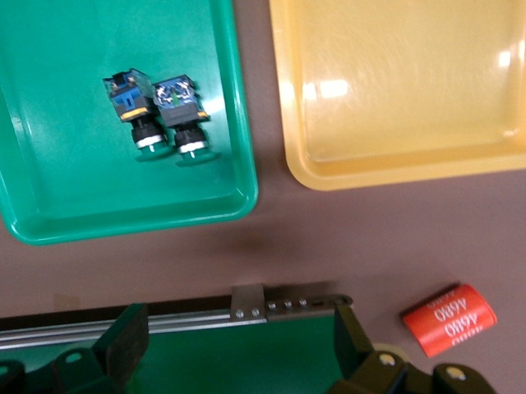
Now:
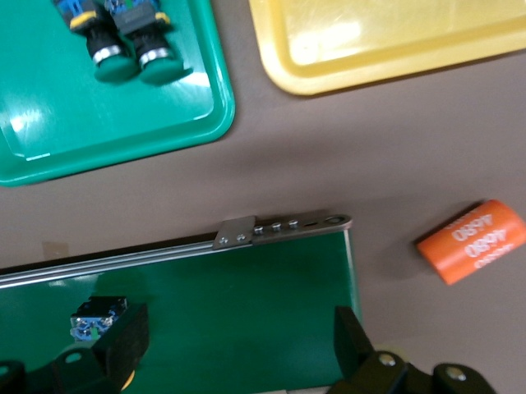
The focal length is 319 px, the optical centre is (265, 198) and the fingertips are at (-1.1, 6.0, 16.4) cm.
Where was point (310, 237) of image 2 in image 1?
[318, 318]
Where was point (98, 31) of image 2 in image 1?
[144, 122]
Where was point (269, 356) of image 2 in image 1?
out of view
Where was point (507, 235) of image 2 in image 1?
[478, 319]
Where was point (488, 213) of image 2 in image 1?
[463, 298]
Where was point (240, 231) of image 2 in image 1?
[253, 304]
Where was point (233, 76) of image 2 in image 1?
[258, 168]
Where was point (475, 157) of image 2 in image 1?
[454, 247]
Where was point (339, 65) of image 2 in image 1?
[347, 168]
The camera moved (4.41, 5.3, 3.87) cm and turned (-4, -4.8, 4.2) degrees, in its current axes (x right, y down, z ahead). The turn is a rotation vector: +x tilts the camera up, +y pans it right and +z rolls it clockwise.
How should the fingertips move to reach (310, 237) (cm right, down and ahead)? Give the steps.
In image 1: (318, 318)
Lens distortion: small
With the camera's turn undone = (318, 318) rotated by (4, 4.8, -4.2) degrees = (352, 290)
Shift in y = 290 − 237 = 53 px
Pixels from centre = 290 − 198 = 92 px
Depth = (focal length × move down − pixels from centre × move ahead) / shift = (319 × 5.3 − 92 × 3.87) / 53 = (1690.7 − 356.04) / 53 = 1334.66 / 53 = 25.2 cm
Right of the camera = (x − centre x) × depth / focal length = (310 − 265) × 25.2 / 319 = 3.6 cm
Down from the camera = (y − centre y) × depth / focal length = (237 − 198) × 25.2 / 319 = 3.1 cm
Offset = (right, down, depth) − fingertips = (3.6, 3.1, 25.2) − (-1.1, 6.0, 16.4) = (4.7, -2.9, 8.8) cm
Between the fingers? no
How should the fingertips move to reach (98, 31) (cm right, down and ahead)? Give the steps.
In image 1: (144, 122)
Lens distortion: small
With the camera's turn undone = (144, 122) rotated by (4, 4.8, -4.2) degrees = (166, 109)
Shift in y = 109 − 31 = 78 px
Pixels from centre = 109 − 198 = -89 px
Depth = (focal length × move down − pixels from centre × move ahead) / shift = (319 × 5.3 − (-89) × 3.87) / 78 = (1690.7 − (-344.43)) / 78 = 2035.13 / 78 = 26.1 cm
Right of the camera ≈ -13.9 cm
Down from the camera ≈ -13.9 cm
Offset = (right, down, depth) − fingertips = (-13.9, -13.9, 26.1) − (-1.1, 6.0, 16.4) = (-12.8, -19.9, 9.7) cm
Between the fingers? no
